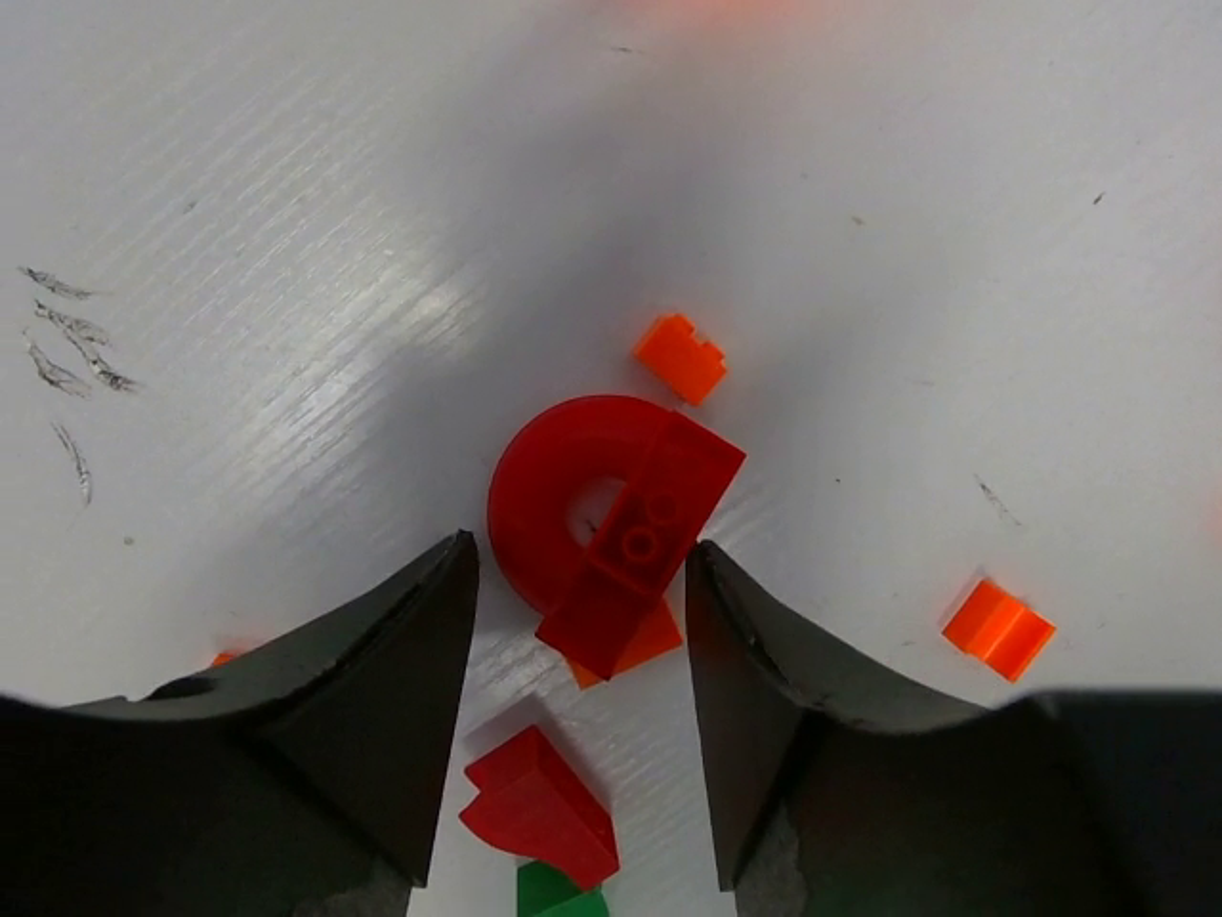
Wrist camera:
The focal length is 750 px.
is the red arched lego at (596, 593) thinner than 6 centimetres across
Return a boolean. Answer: True
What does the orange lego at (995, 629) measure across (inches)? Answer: 0.7 inches wide.
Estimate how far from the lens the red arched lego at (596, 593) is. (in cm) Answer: 13.7 centimetres.
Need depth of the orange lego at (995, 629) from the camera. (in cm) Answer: It's roughly 16.6 centimetres from the lens.
